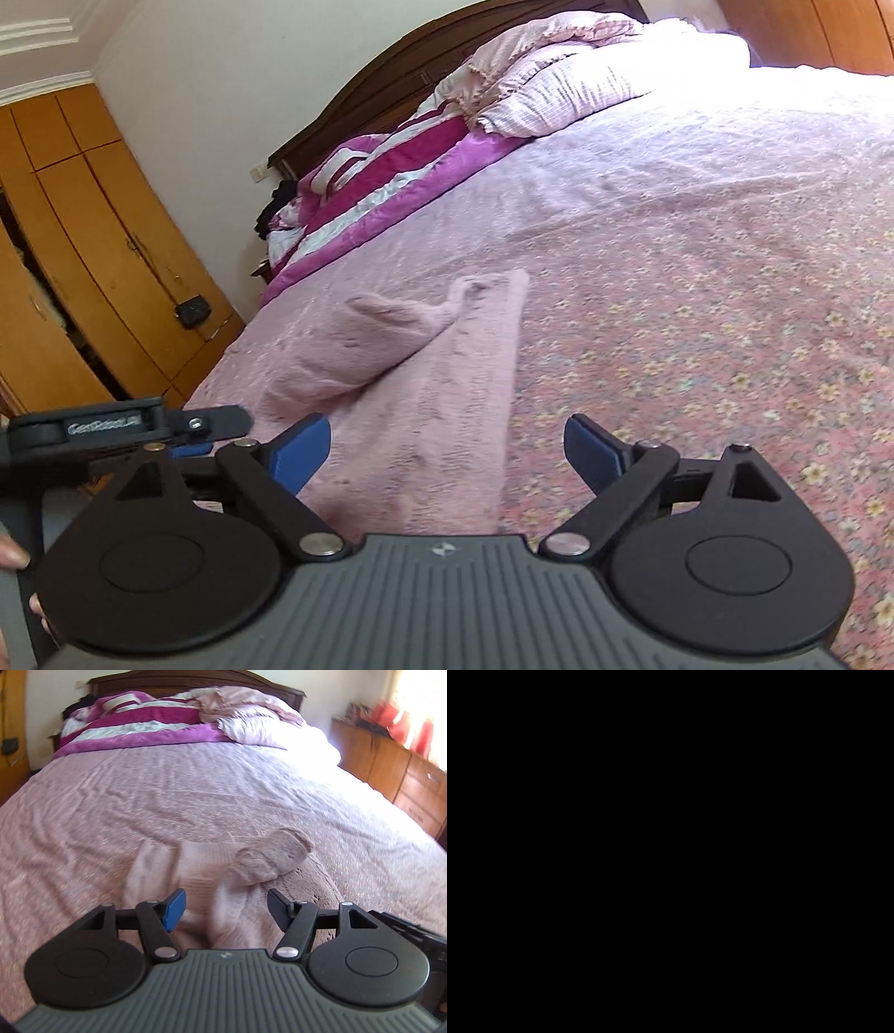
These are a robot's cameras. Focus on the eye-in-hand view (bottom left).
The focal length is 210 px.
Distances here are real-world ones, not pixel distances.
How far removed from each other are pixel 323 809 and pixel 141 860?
47.9 centimetres

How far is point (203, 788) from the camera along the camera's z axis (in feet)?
1.739

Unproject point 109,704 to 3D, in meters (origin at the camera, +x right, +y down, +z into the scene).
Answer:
(-0.910, -1.065, 1.163)

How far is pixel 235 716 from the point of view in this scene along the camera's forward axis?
101.0 cm

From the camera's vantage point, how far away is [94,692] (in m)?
1.249

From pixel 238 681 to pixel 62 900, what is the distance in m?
2.074

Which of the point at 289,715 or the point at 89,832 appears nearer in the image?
the point at 89,832

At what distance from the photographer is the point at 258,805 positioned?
473 mm

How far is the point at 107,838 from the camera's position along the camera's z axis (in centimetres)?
32.8

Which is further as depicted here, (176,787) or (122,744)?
(122,744)

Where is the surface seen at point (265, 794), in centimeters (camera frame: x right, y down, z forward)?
(10.6, -12.9, 55.3)

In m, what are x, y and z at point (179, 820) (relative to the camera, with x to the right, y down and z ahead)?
(-0.090, -0.041, 0.394)

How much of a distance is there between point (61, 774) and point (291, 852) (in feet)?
2.855

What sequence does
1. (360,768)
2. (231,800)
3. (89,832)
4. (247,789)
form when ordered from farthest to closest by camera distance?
(360,768)
(247,789)
(231,800)
(89,832)

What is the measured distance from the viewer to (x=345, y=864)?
1.109 ft

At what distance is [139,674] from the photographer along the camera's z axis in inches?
49.86

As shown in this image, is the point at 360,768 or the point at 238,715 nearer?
the point at 238,715

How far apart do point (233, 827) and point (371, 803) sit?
2.196 ft

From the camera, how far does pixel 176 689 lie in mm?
1448

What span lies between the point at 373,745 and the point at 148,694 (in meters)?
2.061

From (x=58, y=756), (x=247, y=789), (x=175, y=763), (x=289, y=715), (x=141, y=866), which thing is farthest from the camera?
(x=289, y=715)

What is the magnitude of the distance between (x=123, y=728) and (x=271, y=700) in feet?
3.253

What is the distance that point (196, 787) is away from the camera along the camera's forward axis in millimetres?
535
